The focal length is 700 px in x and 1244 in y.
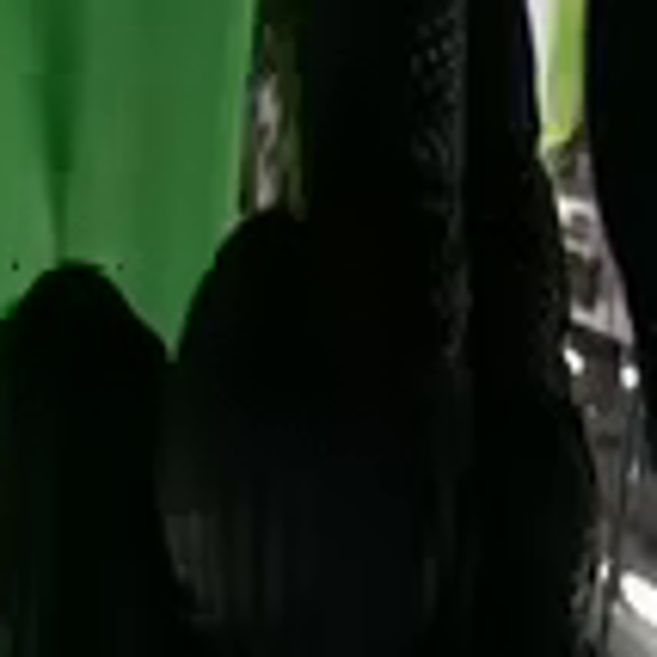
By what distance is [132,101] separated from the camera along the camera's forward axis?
1.243 meters

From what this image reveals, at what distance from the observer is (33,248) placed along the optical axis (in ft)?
3.801

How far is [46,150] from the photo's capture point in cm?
115.3

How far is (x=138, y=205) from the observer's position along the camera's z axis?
1.277 meters

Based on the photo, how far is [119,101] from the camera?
1228 mm

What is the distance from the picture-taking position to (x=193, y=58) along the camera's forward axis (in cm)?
132.2

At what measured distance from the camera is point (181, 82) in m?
1.309
